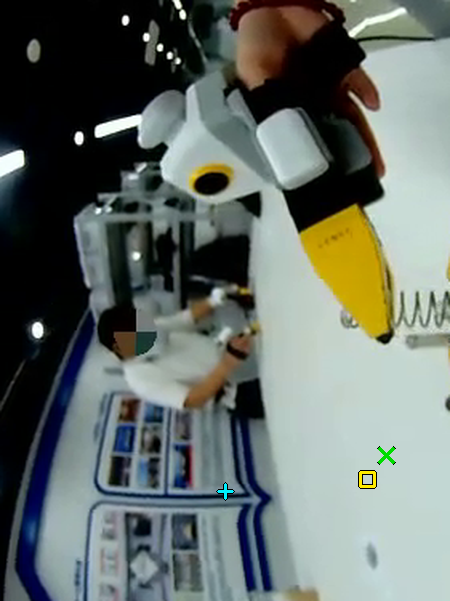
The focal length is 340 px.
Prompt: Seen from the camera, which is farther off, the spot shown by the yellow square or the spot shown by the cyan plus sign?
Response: spot shown by the cyan plus sign

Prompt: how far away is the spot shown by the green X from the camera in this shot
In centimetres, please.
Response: 34.5

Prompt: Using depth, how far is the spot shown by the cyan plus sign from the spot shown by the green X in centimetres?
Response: 208.3

